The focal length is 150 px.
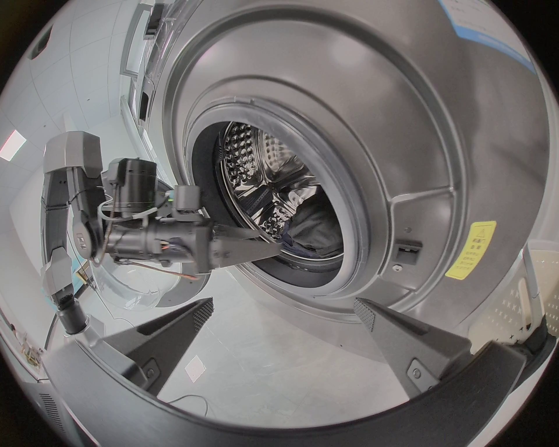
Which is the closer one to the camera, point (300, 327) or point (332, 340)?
point (332, 340)

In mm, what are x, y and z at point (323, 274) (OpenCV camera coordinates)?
(77, 92, 253)

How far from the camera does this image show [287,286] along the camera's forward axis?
11.26 inches

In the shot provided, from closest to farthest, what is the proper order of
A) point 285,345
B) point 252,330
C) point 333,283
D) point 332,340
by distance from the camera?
point 333,283 < point 332,340 < point 285,345 < point 252,330

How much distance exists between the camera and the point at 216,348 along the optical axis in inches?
18.52

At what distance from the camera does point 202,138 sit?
173 mm

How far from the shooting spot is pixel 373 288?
0.467ft

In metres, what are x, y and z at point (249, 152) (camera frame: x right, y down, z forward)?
(-0.103, -0.239, 0.479)

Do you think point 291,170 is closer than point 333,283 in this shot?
No

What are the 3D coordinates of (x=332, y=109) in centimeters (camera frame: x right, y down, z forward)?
(3.2, -6.9, 7.6)

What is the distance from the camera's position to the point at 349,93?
63 mm

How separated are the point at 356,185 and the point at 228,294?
0.780m

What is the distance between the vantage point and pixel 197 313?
0.242 ft

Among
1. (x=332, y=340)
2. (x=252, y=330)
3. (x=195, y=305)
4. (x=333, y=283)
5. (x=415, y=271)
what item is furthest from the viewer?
(x=252, y=330)

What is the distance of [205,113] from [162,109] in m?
0.134

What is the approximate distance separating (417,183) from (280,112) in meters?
0.100

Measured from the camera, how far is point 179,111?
15.8 cm

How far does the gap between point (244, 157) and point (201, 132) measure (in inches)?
13.38

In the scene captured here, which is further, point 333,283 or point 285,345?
point 285,345

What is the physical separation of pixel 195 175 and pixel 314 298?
304mm

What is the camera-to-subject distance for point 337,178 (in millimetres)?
99

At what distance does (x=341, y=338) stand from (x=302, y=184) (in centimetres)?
45.3

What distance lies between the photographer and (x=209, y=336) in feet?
1.708
